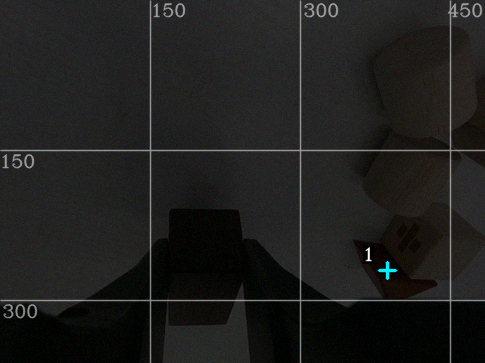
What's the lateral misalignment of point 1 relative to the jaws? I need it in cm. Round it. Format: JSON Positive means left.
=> {"left_cm": -9}
